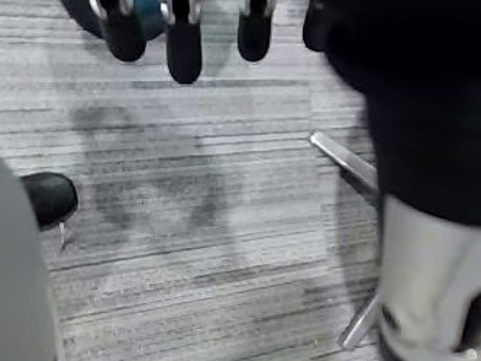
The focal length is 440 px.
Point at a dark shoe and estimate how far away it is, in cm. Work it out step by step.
Pixel: (52, 196)
Endpoints: (44, 173), (62, 220)
Span in the image = √((62 - 44)² + (220 - 173)²) = 50 px
Actual span ≈ 6.2 cm
Distance from the camera = focal length · actual span / span in the image = 440 · 6.2 / 50 = 54.6 cm
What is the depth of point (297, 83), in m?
0.691
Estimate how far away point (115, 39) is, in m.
0.165
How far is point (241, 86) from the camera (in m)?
0.657
